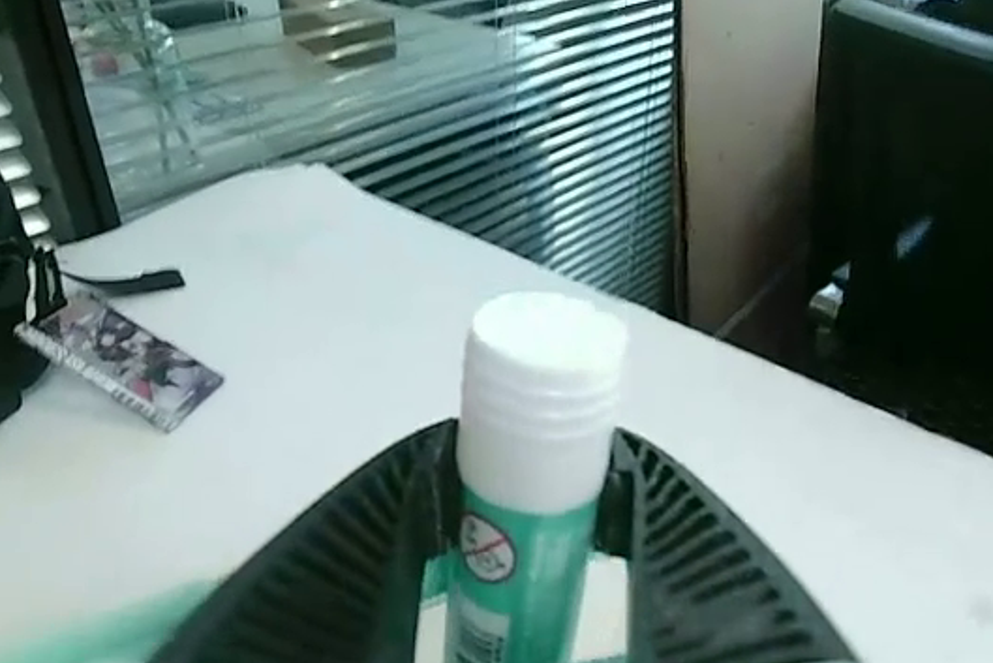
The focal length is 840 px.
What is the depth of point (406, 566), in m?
0.105
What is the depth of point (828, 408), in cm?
48.0
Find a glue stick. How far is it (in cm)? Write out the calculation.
Pixel: (545, 354)
Endpoints: (462, 479), (597, 499)
Size in the image = √((597 − 462)² + (499 − 479)²) = 136 px
True size ≈ 2.0 cm
Depth = focal length × true size / size in the image = 840 × 2.0 / 136 = 12.4 cm
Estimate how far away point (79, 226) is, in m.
0.614
